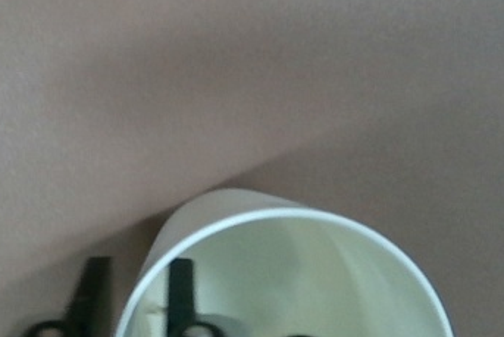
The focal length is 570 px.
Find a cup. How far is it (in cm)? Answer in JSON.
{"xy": [284, 270], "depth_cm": 19.4}
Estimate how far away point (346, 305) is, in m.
0.172
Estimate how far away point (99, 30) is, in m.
0.204
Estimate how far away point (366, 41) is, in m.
0.211
